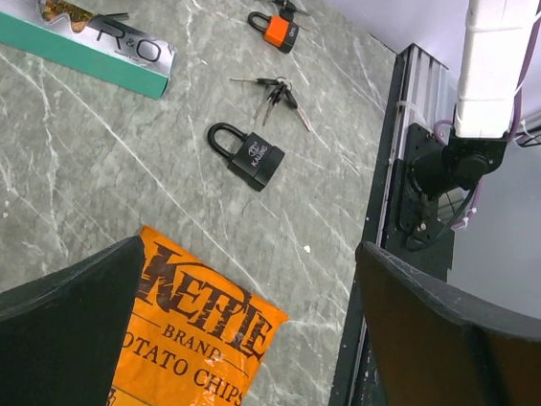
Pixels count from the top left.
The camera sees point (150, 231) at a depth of 35 centimetres.
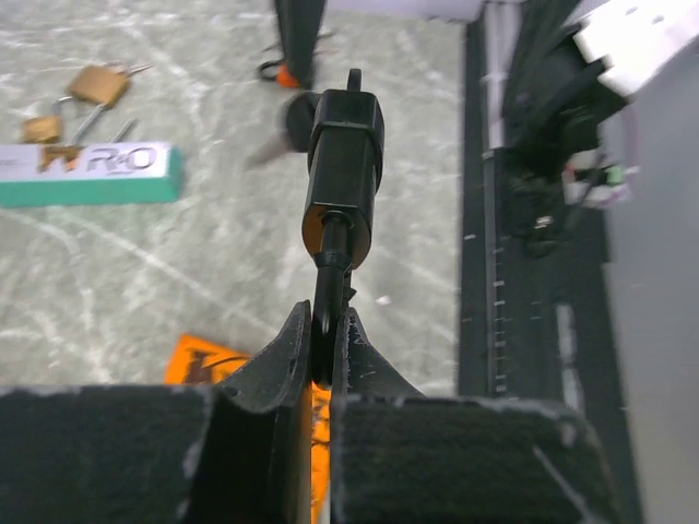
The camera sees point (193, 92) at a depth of 52 centimetres.
